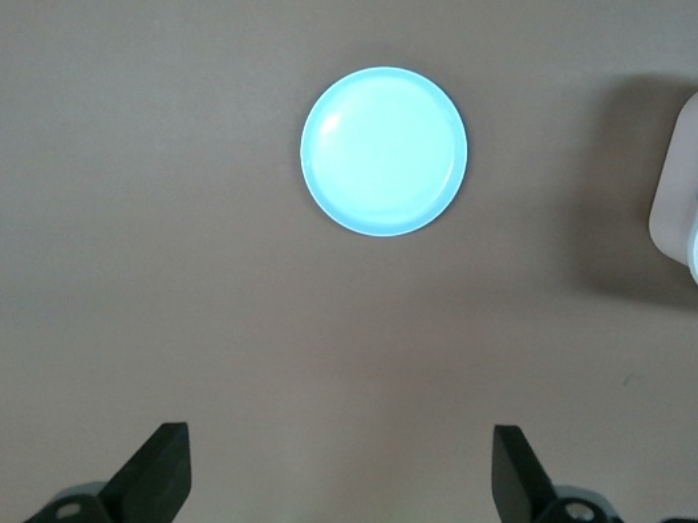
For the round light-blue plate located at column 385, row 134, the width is 7 inches.
